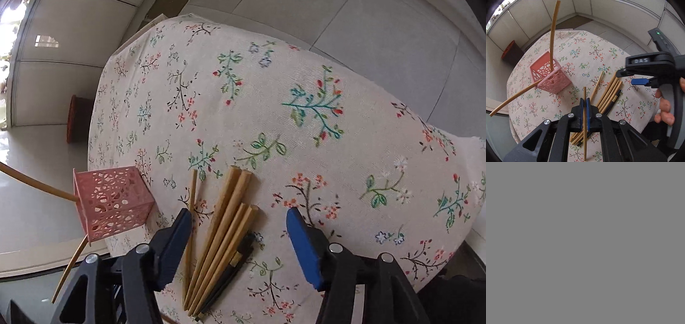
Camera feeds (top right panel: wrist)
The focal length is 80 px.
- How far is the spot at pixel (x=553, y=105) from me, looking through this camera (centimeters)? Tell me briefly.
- About 22.2 centimeters from the camera.
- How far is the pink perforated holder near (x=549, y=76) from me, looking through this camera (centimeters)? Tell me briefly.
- About 14.2 centimeters from the camera.
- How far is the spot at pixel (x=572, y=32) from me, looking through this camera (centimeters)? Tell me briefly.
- About 32.4 centimeters from the camera.
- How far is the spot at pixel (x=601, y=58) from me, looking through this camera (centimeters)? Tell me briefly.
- About 25.6 centimeters from the camera.
